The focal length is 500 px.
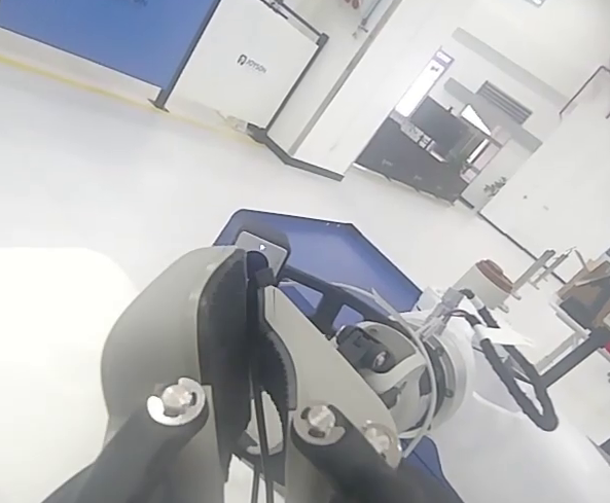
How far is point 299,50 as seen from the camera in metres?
4.517

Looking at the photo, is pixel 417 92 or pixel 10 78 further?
pixel 417 92

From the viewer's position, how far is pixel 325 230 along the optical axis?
3.147 ft

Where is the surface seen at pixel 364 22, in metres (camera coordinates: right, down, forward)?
(0.507, -1.971, 4.473)

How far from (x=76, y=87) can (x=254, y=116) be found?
6.005 feet

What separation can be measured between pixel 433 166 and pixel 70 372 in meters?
6.364

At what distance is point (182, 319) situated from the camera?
0.350 ft

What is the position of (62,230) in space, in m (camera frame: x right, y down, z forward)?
(-0.978, -0.088, 1.917)

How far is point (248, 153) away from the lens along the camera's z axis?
14.545ft

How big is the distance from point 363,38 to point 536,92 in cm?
299.2

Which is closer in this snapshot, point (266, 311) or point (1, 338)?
point (266, 311)

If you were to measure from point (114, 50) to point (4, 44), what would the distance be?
694mm

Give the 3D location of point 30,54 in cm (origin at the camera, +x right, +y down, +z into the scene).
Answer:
(-177.8, -129.0, 312.1)

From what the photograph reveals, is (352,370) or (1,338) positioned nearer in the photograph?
(352,370)

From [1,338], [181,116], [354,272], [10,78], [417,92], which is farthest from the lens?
[417,92]

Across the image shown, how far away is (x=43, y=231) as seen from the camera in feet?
6.043

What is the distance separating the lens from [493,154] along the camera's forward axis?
6691 millimetres

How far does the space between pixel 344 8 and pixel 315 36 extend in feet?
1.098

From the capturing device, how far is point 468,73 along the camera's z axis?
643.7cm

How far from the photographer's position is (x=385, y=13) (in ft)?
14.437

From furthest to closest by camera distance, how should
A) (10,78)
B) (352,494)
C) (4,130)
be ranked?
(10,78), (4,130), (352,494)

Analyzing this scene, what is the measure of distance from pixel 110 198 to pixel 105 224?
261 millimetres

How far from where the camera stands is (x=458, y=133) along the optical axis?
21.278 feet
